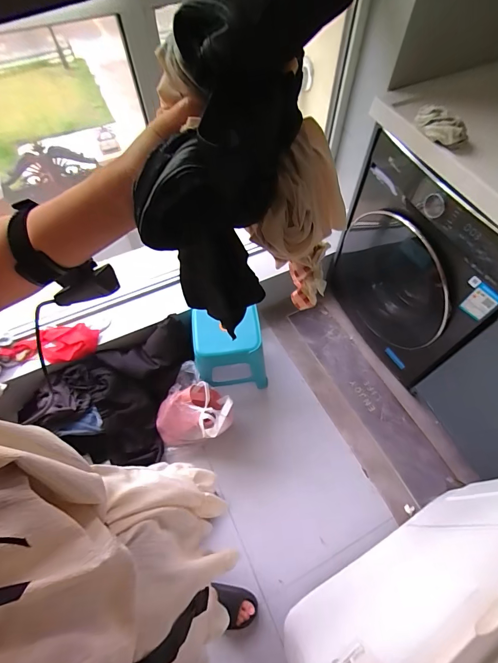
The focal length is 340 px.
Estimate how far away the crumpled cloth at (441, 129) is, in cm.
79.5
